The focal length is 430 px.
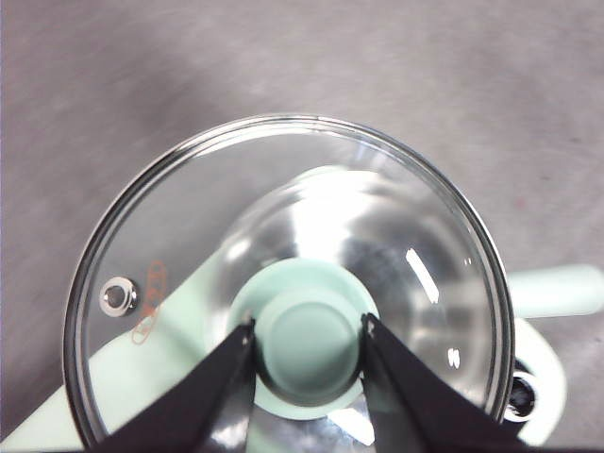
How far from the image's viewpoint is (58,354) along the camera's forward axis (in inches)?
13.49

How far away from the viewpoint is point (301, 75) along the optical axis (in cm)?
40.9

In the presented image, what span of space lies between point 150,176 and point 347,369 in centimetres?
9.8

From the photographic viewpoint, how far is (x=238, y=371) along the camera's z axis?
0.09 metres

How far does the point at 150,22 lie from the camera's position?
0.41 meters

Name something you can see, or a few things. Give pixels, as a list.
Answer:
- glass [190, 237]

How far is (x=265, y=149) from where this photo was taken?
0.537 feet

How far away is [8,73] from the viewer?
0.39 m

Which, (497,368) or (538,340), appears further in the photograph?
(538,340)

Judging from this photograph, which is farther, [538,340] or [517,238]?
[517,238]

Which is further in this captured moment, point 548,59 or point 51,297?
point 548,59

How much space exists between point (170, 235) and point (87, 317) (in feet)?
0.13

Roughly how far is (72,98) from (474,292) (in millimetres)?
383

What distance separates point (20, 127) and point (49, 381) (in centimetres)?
22.0

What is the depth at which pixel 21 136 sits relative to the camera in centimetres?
37.9

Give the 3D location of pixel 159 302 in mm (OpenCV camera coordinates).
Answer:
(-54, 27, 154)

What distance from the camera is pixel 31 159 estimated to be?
37.5 centimetres

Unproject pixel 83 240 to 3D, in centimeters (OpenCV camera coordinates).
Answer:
(-19.0, 1.1, 36.3)
